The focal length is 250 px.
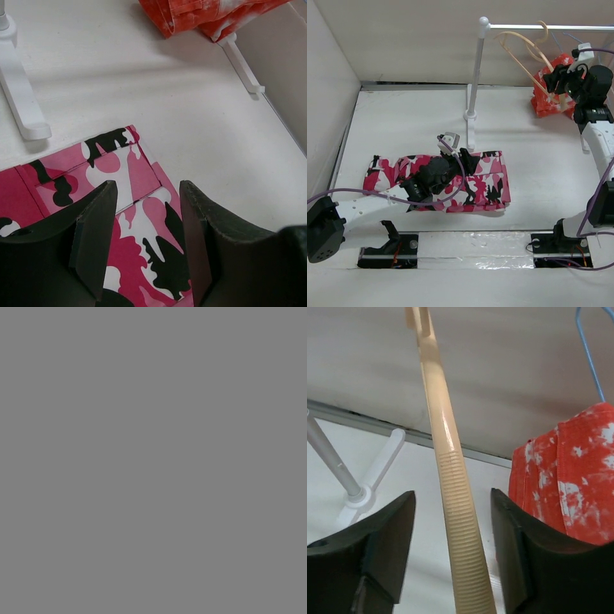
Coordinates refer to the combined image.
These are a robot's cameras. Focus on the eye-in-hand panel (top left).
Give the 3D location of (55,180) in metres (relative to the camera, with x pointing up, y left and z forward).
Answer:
(-0.031, 0.115, 0.296)

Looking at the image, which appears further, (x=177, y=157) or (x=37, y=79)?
(x=177, y=157)

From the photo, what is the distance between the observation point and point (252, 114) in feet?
1.872

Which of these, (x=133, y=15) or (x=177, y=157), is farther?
(x=133, y=15)

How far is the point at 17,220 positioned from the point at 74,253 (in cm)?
21.4

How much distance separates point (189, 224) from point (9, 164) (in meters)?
0.270

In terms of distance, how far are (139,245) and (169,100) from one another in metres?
0.274

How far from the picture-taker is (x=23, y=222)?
0.253 metres

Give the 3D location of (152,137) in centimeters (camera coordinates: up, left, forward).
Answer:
(2.6, 0.1, 41.3)

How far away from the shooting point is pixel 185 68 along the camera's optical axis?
1.754 feet

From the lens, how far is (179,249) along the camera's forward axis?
31.2 cm

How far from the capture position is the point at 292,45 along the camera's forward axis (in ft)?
1.976

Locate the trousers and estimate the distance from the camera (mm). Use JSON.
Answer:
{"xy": [114, 157], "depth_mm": 327}

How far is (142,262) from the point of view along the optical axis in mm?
292

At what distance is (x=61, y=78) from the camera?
1.271ft

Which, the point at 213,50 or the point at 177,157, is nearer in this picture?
the point at 177,157

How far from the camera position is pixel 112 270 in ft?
0.904

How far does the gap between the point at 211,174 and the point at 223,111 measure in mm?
164
